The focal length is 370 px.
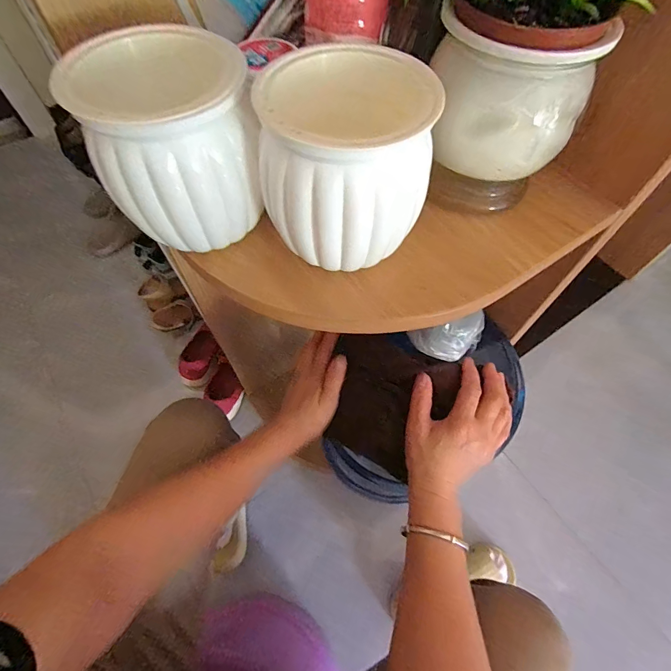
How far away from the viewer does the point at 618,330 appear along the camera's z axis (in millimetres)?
1298

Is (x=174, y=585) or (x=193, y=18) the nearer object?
(x=193, y=18)

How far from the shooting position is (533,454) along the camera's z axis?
134.9 cm

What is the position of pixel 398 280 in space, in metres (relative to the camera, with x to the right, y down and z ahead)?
(0.046, -0.041, 0.273)

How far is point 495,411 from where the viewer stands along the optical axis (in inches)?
14.94

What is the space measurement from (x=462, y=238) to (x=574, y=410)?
1317 millimetres

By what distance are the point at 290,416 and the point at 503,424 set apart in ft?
0.748

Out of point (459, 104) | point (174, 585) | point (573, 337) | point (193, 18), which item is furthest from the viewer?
point (573, 337)

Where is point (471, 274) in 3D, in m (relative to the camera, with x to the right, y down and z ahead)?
(0.099, -0.044, 0.271)

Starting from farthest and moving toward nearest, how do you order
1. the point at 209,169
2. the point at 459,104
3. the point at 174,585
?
the point at 174,585 > the point at 459,104 > the point at 209,169

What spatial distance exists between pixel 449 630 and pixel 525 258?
31.6 centimetres

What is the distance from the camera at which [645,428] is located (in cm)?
113.8

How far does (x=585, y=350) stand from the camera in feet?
4.348

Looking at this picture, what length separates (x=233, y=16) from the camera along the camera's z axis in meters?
0.289

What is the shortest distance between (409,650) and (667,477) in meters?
1.135

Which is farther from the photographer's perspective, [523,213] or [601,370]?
[601,370]

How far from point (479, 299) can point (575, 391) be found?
1.318 m

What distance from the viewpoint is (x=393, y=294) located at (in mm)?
274

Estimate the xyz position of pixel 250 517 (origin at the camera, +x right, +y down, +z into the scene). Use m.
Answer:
(-0.171, 0.368, 0.751)

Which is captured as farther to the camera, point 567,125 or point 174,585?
point 174,585

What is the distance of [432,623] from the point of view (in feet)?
1.057

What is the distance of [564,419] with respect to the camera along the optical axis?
132.8 centimetres
